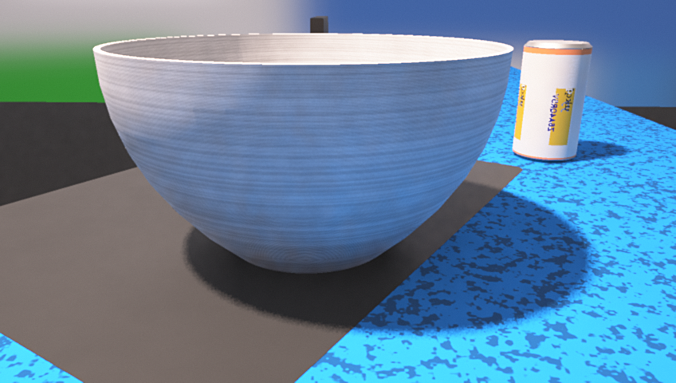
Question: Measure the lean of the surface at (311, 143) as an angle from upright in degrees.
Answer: 10

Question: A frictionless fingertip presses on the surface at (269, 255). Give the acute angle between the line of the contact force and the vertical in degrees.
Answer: 48

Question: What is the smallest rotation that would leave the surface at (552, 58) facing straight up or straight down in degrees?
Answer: 90

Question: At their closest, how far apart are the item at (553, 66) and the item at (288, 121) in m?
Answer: 0.175

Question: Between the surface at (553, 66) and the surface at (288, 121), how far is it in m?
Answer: 0.394

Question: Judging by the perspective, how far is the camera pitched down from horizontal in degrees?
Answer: 19

